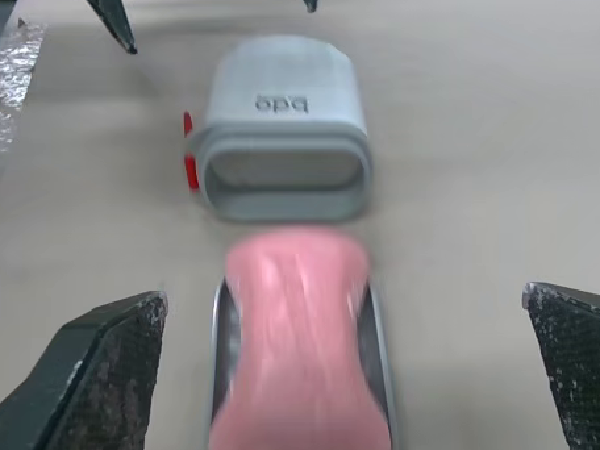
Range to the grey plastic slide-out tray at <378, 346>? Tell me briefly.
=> The distance between the lens and the grey plastic slide-out tray at <378, 346> is 16.3 cm.
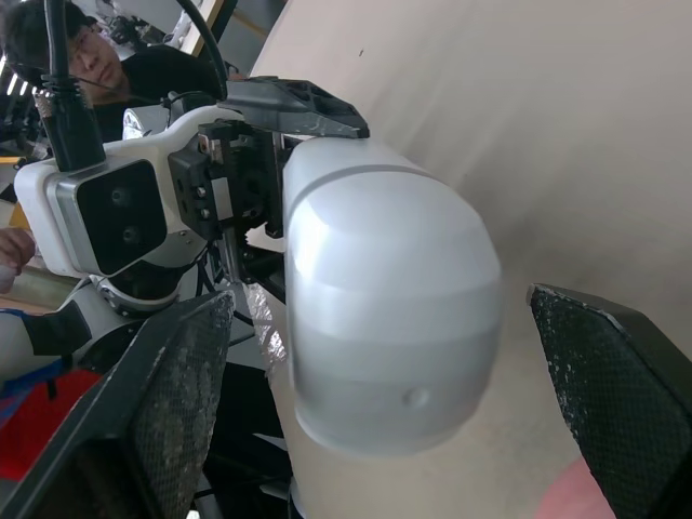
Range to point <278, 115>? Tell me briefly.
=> The distance between the lens and point <278, 115> is 13.9 cm.
